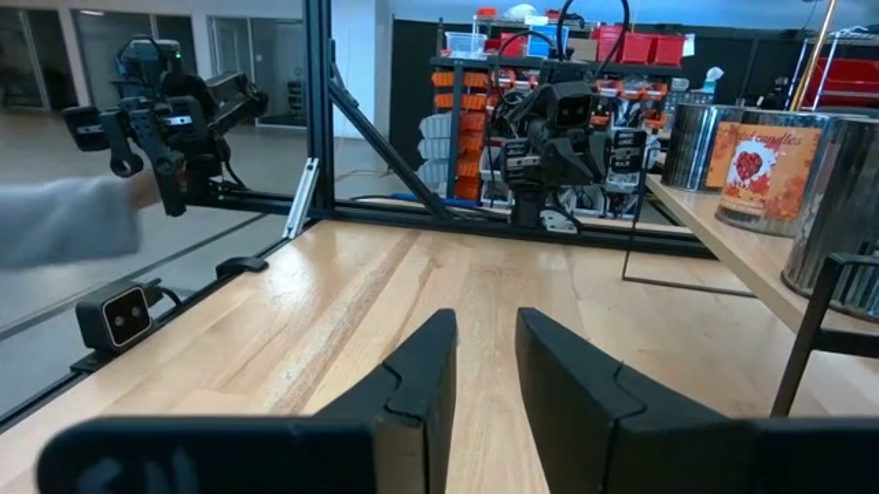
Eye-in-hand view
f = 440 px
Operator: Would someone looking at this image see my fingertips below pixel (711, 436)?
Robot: no
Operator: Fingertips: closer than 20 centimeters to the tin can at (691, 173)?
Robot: no
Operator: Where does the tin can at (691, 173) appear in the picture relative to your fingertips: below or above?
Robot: above
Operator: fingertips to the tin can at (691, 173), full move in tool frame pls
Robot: right by 25.5 centimeters, down by 3.4 centimeters, forward by 36.9 centimeters
